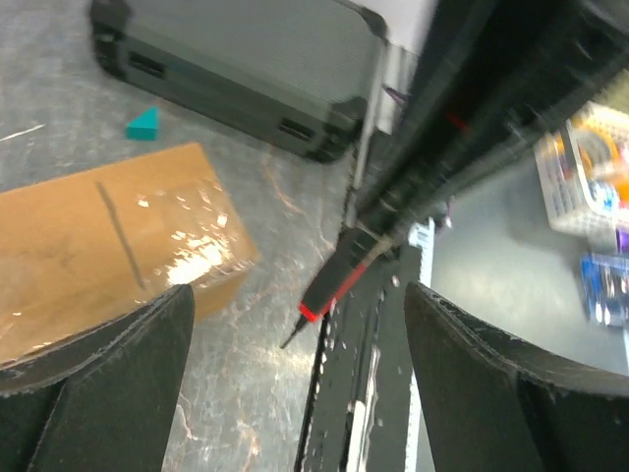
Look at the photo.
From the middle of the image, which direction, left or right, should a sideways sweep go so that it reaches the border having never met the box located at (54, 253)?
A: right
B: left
A

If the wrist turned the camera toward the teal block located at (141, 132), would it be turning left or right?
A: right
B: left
B

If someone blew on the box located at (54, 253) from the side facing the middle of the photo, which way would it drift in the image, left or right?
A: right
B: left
B

